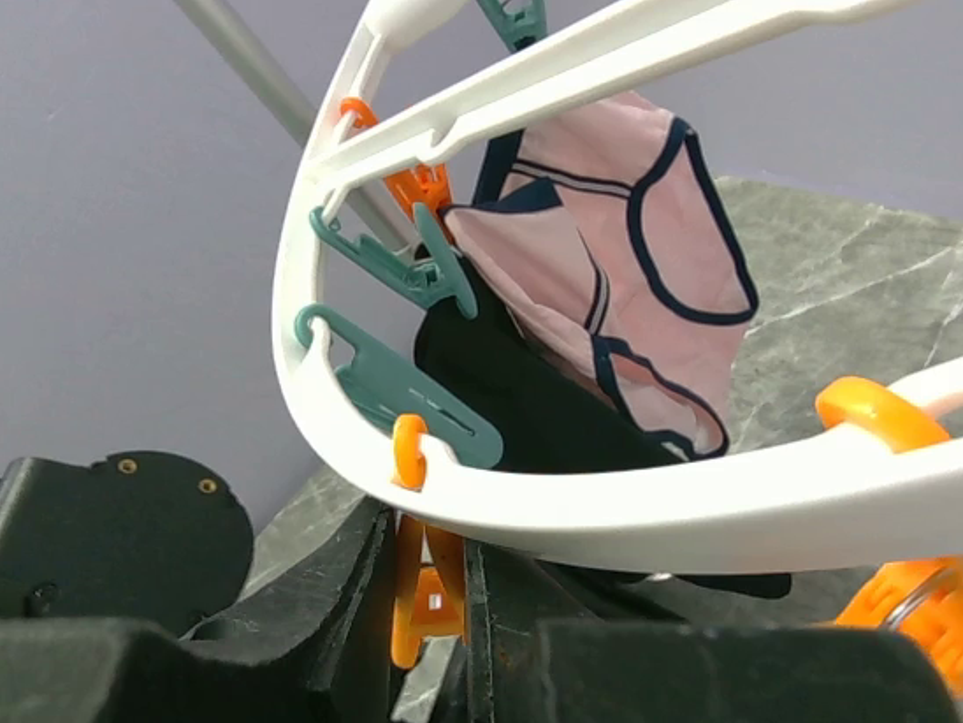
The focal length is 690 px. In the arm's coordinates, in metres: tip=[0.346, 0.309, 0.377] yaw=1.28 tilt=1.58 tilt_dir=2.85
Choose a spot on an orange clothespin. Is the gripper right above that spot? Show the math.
Orange clothespin: pixel (431, 597)
Spot straight below the gripper: (431, 502)
Error right in the picture ≈ -0.001 m
Error up in the picture ≈ -0.020 m
Picture right, in the arm's axes = (cos(yaw), sin(yaw)) = (cos(1.28), sin(1.28)) = (0.287, 0.958)
Picture up, in the arm's axes = (-sin(yaw), cos(yaw)) = (-0.958, 0.287)
Move = error right × picture right + error up × picture up = -0.001 × (0.287, 0.958) + (-0.020) × (-0.958, 0.287) = (0.019, -0.007) m
Target = tip + move = (0.346, 0.309) + (0.019, -0.007) = (0.365, 0.302) m
Distance to move = √(0.019² + (-0.007)²) = 0.02025 m
Lined up (within 0.02 m)? 0.02025 ≥ 0.02, so no
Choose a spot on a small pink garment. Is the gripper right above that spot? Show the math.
Small pink garment: pixel (619, 245)
Spot straight below the gripper: (431, 502)
Error right in the picture ≈ 0.042 m
Error up in the picture ≈ 0.113 m
Picture right, in the arm's axes = (cos(yaw), sin(yaw)) = (cos(1.28), sin(1.28)) = (0.287, 0.958)
Picture up, in the arm's axes = (-sin(yaw), cos(yaw)) = (-0.958, 0.287)
Move = error right × picture right + error up × picture up = 0.042 × (0.287, 0.958) + 0.113 × (-0.958, 0.287) = (-0.096, 0.073) m
Target = tip + move = (0.346, 0.309) + (-0.096, 0.073) = (0.250, 0.382) m
Distance to move = √((-0.096)² + 0.073²) = 0.121 m
Lined up (within 0.02 m)? 0.121 ≥ 0.02, so no
